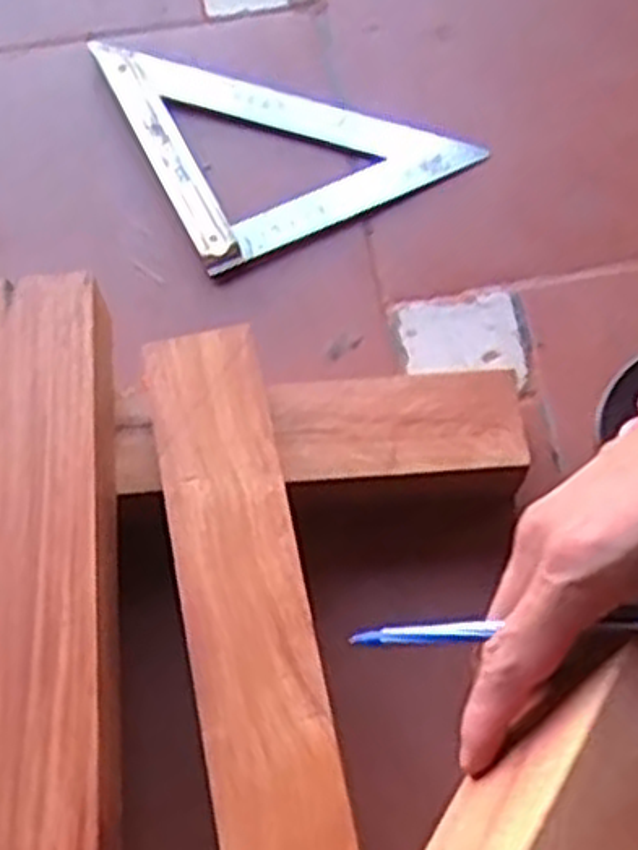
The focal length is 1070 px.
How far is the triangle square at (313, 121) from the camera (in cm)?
69.0
